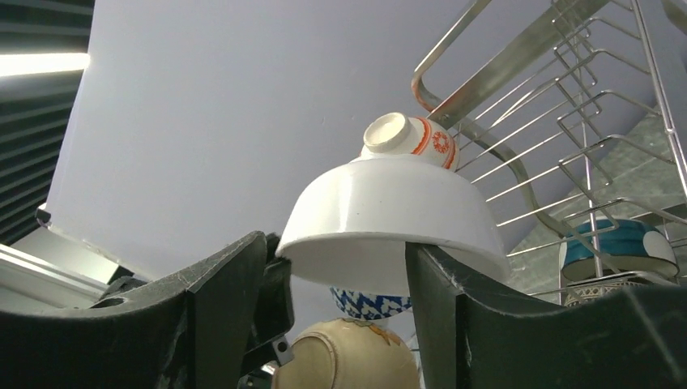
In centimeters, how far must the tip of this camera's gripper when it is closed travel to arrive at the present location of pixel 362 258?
5.6

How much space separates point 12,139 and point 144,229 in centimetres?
253.1

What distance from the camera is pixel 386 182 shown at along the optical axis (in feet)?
0.451

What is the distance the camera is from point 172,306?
7.0 cm

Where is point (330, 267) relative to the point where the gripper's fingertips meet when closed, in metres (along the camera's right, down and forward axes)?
(-0.005, 0.022, 0.046)

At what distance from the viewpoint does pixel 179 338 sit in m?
0.070

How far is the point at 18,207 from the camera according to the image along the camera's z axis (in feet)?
9.041

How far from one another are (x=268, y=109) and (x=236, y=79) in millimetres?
72

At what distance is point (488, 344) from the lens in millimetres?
57

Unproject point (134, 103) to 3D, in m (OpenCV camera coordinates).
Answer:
(-0.406, -0.168, 0.656)

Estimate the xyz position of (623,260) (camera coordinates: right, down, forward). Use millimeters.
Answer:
(291, 72, 370)

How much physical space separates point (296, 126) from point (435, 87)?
0.252 metres

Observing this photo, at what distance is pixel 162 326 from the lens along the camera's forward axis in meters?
0.064

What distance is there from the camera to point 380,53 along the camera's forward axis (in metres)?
0.569

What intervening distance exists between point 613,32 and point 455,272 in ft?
2.158

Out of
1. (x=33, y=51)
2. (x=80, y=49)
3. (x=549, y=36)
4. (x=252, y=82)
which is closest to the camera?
(x=549, y=36)

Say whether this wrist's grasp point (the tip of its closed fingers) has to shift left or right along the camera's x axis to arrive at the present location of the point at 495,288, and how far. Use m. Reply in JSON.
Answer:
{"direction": "right", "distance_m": 0.040}

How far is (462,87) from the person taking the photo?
0.323m

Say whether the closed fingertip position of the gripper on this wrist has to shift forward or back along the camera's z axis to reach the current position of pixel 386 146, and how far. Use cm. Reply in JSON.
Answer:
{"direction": "forward", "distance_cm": 18.0}

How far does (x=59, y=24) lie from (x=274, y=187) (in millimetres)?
2575

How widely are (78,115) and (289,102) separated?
43.0 cm

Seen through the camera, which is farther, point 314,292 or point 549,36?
point 314,292

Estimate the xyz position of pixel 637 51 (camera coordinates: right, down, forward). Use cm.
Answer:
(46.3, -22.8, 56.0)

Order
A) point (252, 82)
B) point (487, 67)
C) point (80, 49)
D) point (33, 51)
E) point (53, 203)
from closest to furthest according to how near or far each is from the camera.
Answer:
point (487, 67)
point (252, 82)
point (53, 203)
point (33, 51)
point (80, 49)

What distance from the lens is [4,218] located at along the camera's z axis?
2.682 metres

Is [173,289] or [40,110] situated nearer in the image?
[173,289]

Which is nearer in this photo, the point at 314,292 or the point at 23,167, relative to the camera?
the point at 314,292
